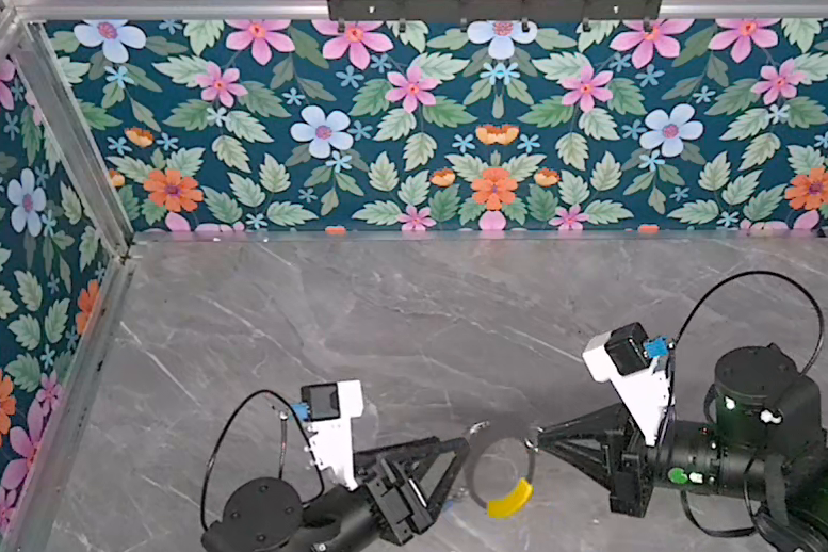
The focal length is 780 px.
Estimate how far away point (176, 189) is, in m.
1.204
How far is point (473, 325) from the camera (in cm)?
112.1
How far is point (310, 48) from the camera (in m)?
1.016
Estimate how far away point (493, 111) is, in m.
1.098
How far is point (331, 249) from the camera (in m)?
1.217
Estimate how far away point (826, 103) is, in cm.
109.4
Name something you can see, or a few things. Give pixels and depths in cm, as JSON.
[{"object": "black hook rail", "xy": [401, 6], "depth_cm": 94.0}]
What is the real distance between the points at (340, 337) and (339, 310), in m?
0.047
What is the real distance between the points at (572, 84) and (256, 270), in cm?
54.6
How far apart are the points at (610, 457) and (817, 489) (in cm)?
15.7
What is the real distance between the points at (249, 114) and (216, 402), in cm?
40.3
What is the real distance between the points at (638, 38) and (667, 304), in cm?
37.9
